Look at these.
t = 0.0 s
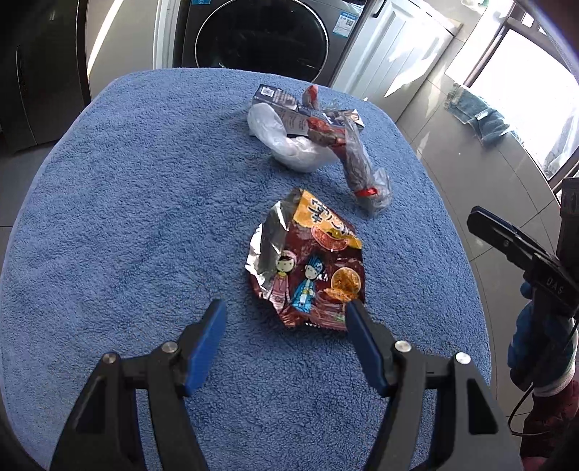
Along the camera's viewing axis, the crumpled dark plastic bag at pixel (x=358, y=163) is 7.3 inches out.
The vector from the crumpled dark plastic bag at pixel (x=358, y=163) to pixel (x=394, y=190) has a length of 4.1 inches.
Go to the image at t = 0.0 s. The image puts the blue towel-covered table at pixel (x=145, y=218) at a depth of 5.9 inches.
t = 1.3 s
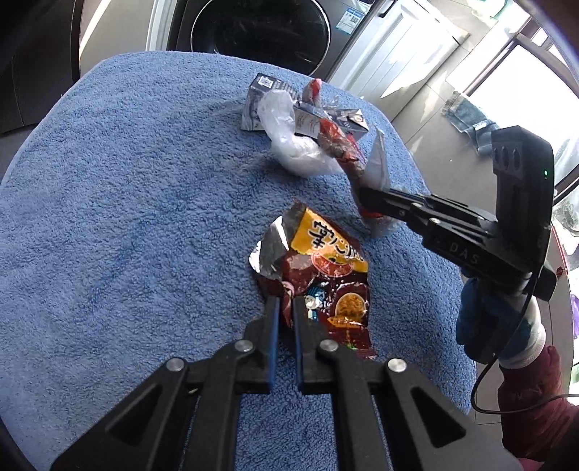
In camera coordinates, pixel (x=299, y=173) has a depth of 7.3 inches.
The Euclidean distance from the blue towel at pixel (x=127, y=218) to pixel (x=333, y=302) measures 5.8 inches.
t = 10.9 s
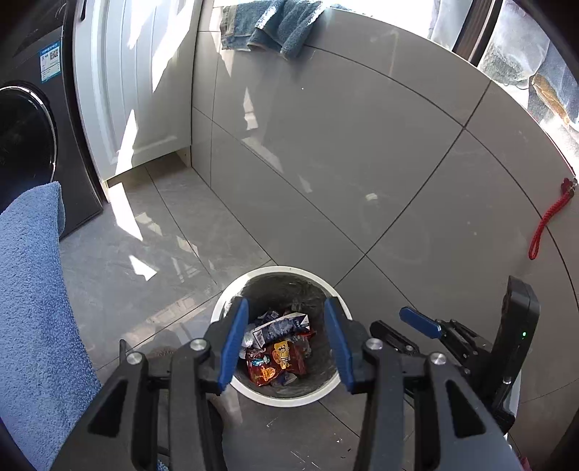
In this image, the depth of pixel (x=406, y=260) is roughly 14.0 inches.
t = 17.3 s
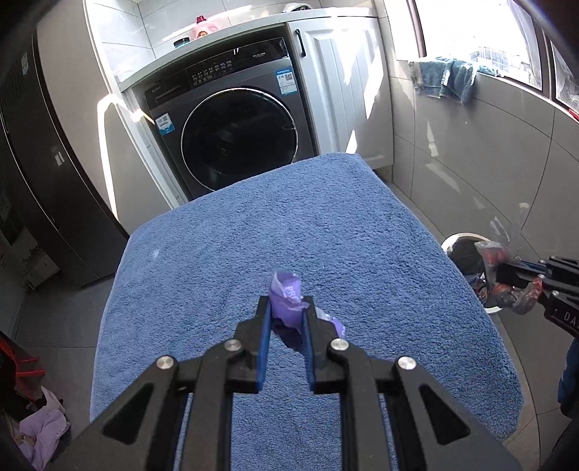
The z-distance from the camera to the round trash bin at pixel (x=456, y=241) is 18.9 inches.
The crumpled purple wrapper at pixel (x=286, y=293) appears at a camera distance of 4.5 inches.
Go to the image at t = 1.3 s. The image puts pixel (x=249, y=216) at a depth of 6.3 inches.
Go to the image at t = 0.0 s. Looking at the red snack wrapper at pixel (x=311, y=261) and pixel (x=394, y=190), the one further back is pixel (x=394, y=190).
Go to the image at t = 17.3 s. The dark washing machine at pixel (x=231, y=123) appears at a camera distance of 29.6 inches.
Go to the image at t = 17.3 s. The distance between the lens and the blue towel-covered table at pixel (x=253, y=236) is 14.0 inches.
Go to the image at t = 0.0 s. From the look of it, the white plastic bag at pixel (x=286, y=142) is 7.6 inches from the camera.
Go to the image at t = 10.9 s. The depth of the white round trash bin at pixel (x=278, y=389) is 13.6 inches.
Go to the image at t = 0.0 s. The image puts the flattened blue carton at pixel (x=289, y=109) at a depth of 7.9 inches.
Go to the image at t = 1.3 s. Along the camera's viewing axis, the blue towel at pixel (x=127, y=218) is 4.8 inches out.
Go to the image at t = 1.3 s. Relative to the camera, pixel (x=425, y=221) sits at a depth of 5.0 inches.
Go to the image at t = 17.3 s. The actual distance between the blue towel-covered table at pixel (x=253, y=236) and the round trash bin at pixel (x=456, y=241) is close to 21.0 inches.
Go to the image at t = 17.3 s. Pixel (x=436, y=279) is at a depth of 8.6 inches.
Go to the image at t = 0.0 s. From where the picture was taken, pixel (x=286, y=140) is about 7.6 inches away.
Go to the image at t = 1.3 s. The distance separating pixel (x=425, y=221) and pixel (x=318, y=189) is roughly 4.1 inches.
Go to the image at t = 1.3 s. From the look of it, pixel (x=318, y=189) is 7.9 inches from the camera.
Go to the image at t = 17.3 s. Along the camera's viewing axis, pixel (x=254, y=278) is 11.7 inches out.
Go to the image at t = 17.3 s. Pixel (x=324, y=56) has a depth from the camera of 25.3 inches.
